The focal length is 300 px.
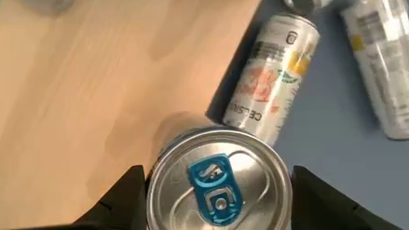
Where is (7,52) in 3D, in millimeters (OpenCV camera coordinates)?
(-161, -51, 242)

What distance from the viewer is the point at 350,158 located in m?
0.369

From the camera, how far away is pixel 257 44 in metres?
0.290

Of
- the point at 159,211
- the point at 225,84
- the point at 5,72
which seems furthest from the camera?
the point at 225,84

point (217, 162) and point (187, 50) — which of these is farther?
point (187, 50)

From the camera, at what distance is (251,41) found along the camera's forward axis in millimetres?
322

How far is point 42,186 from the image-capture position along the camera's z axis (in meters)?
0.260

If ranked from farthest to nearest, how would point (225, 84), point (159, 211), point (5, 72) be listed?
point (225, 84)
point (5, 72)
point (159, 211)

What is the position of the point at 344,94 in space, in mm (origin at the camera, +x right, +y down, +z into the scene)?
(161, -23, 355)

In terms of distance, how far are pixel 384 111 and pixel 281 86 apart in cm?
12.4

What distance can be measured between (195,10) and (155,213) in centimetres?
21.4

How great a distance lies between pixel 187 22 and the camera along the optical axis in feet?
0.894

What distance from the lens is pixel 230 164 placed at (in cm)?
10.2

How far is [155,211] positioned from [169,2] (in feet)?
0.699

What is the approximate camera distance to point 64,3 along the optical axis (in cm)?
24.2

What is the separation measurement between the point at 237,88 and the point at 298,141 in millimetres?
112

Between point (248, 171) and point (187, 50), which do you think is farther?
point (187, 50)

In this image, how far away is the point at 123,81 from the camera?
26.6 centimetres

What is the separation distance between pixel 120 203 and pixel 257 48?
24.1 centimetres

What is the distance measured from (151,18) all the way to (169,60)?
0.127 ft

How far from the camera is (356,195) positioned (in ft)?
1.242

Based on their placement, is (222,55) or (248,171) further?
(222,55)

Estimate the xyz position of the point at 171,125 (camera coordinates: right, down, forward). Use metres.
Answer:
(-0.031, 0.010, 0.278)
